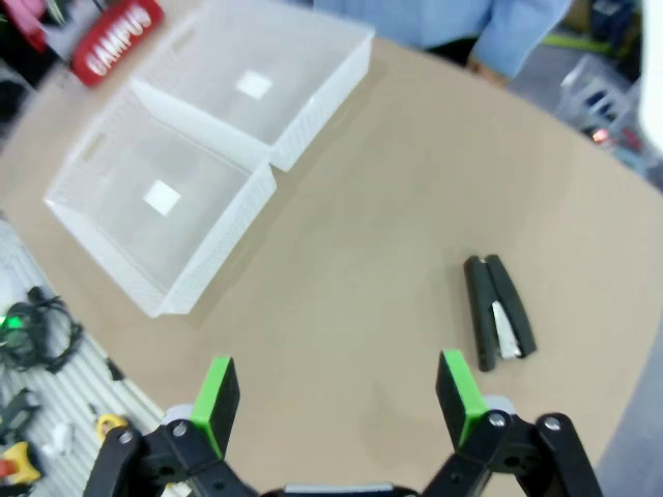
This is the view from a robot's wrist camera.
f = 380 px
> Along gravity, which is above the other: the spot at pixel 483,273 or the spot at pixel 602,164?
the spot at pixel 483,273
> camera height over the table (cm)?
40.4 cm
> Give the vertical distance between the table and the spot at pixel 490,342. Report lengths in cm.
2.3 cm
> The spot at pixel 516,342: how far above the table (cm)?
2.2 cm
